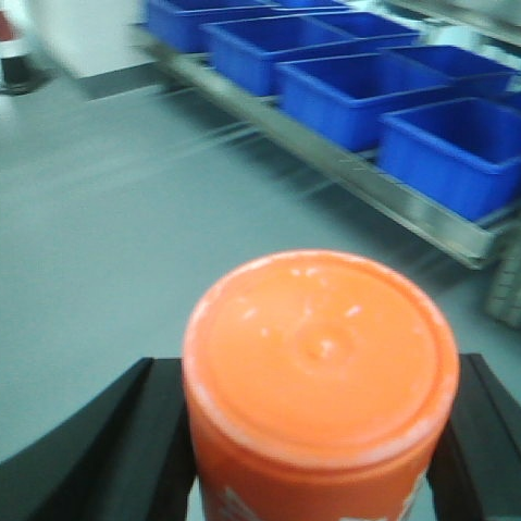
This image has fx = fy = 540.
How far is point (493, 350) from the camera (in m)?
1.494
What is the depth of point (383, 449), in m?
0.087
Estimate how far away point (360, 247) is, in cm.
178.3
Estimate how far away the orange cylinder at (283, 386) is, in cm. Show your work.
True size ≈ 4.9 cm
Edge pixels: (183, 386), (458, 386)
Apparent size = 458 − 183 = 275 px
Depth = focal length × true size / apparent size = 540 × 4.9 / 275 = 9.6 cm
